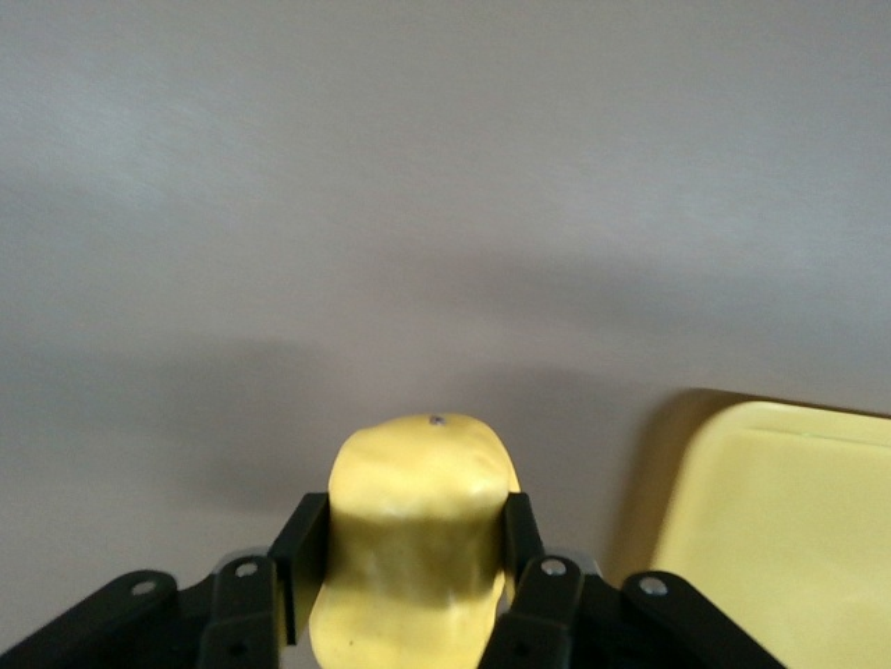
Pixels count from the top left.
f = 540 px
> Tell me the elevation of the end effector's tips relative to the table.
5.1 inches.
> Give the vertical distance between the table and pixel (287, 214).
0.0 inches.
